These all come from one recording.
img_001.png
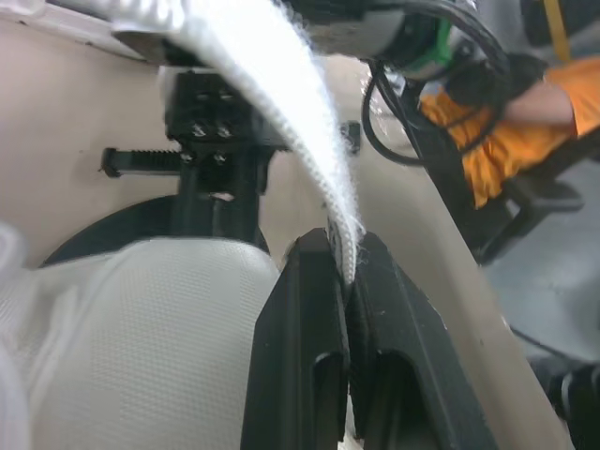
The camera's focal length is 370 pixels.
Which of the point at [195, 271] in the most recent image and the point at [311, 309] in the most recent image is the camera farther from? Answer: the point at [195, 271] in the most recent image
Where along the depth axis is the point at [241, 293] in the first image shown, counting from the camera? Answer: 10 centimeters
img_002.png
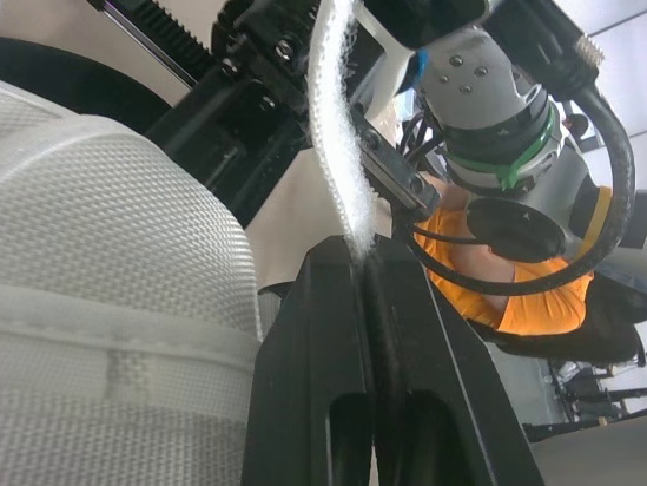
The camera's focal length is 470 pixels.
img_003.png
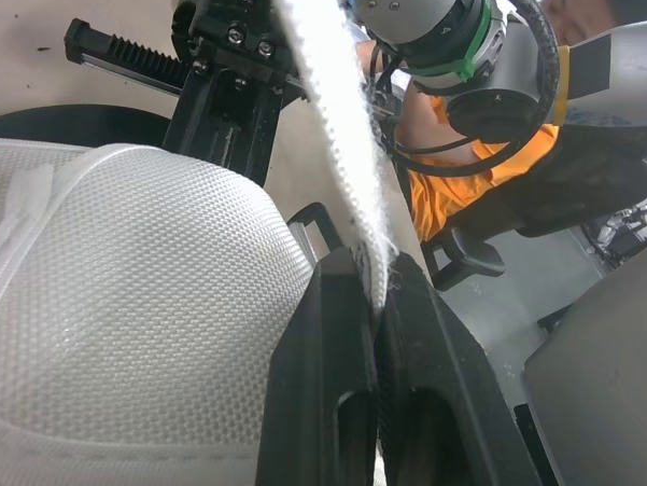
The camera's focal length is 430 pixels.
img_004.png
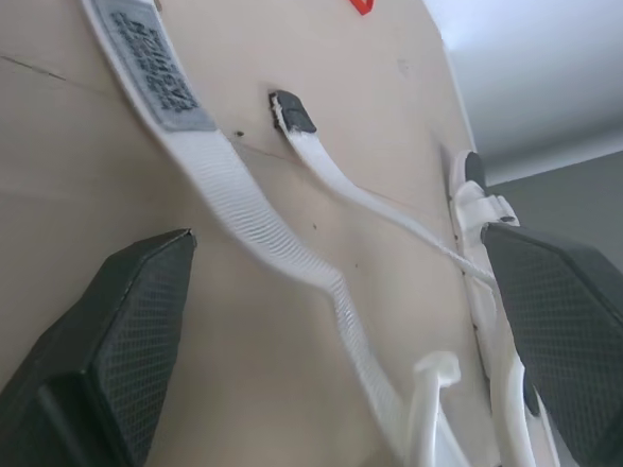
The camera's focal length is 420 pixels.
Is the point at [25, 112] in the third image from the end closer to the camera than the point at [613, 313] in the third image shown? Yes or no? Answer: yes
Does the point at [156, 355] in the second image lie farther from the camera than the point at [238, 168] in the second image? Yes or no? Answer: no
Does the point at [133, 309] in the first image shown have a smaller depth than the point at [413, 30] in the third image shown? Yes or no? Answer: yes
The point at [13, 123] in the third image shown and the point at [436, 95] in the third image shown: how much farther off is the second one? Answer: 13 centimeters
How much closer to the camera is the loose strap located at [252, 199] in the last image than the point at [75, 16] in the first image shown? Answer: 17 centimeters
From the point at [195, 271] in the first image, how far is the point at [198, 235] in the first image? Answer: 4 centimeters
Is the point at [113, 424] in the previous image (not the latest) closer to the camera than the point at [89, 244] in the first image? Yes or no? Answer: yes
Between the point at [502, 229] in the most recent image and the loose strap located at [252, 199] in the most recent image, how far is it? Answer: 6 centimeters
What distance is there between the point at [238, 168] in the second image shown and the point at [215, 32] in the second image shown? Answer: 4 centimeters
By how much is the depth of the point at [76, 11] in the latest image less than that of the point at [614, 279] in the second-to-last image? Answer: 19 centimeters
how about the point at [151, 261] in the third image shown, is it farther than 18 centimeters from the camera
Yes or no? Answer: no
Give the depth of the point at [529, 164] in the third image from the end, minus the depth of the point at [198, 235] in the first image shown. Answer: 11 centimeters
